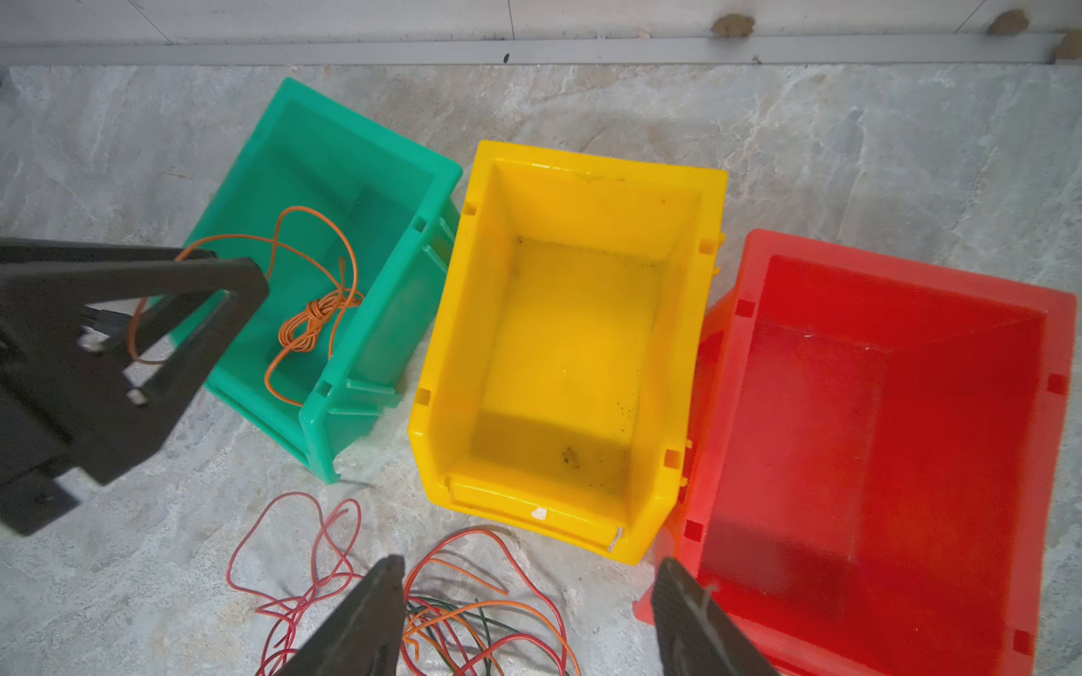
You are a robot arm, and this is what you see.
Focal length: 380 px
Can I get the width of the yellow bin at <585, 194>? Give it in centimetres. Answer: approx. 12.3 cm
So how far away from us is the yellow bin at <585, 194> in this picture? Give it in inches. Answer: approx. 7.8 in
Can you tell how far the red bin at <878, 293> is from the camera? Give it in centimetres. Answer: approx. 16.9 cm
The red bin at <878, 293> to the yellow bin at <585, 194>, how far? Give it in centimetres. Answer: approx. 14.0 cm
